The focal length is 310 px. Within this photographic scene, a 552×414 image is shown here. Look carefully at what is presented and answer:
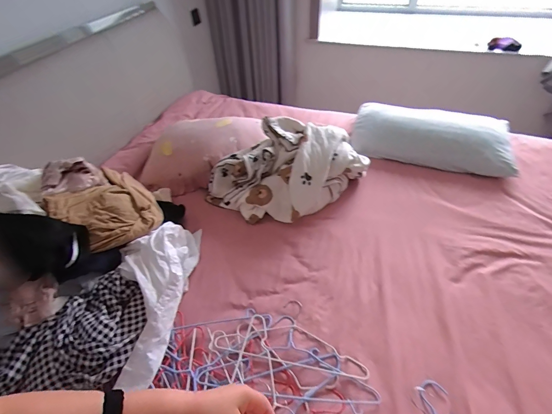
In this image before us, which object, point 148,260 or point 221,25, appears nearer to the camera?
point 148,260

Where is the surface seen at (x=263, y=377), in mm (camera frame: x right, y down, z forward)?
(-30, 425, 782)

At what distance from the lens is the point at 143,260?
2.893 ft

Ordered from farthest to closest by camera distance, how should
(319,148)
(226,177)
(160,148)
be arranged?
(160,148)
(226,177)
(319,148)

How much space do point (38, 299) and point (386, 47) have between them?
2.538 meters

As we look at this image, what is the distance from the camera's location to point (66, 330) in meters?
0.802

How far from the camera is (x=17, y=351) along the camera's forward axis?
79.0 centimetres

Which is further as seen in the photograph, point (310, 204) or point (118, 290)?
point (310, 204)

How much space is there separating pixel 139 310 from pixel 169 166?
0.649m

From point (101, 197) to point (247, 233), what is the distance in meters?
0.498

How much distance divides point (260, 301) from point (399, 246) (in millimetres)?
515

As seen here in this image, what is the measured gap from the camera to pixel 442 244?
3.554 feet

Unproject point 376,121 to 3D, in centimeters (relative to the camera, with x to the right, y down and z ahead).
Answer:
(46.9, -39.7, 146.2)

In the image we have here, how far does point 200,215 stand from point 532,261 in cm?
116.7

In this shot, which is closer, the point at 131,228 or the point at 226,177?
the point at 131,228

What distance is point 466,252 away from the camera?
3.457ft

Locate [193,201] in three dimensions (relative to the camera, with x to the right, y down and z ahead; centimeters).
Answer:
(-33.9, -2.4, 129.9)

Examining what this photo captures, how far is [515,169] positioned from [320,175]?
2.788ft

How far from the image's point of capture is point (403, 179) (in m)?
1.351

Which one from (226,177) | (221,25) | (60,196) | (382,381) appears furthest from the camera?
(221,25)

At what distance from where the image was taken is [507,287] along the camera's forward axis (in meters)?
0.950

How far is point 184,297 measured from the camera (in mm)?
977

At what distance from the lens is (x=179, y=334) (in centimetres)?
87.5
